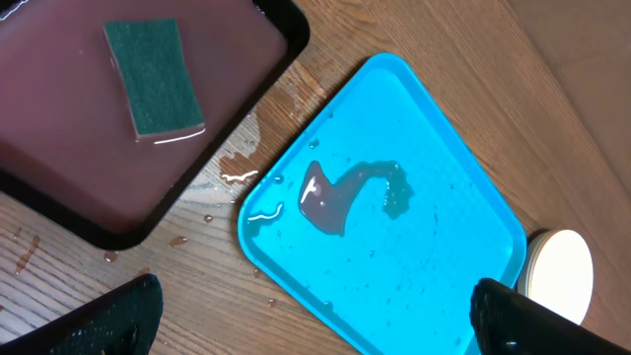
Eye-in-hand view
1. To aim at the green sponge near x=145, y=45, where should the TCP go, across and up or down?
Left 13.6 centimetres, up 5.6 centimetres
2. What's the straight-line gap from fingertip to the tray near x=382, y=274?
32.2 centimetres
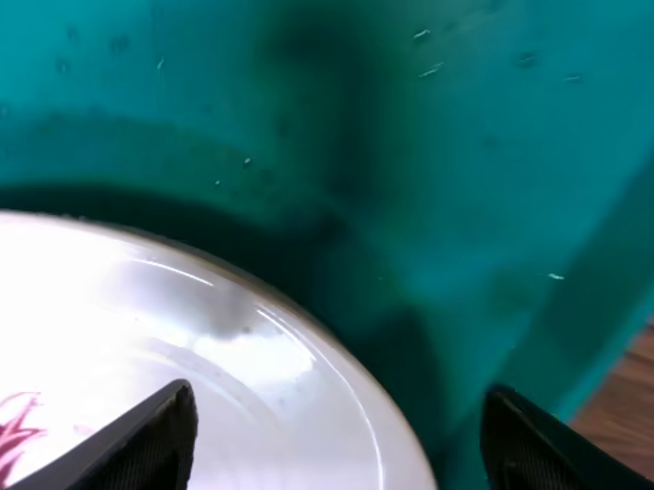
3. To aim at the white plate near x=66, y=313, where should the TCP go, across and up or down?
Left 6.6 centimetres, up 1.1 centimetres
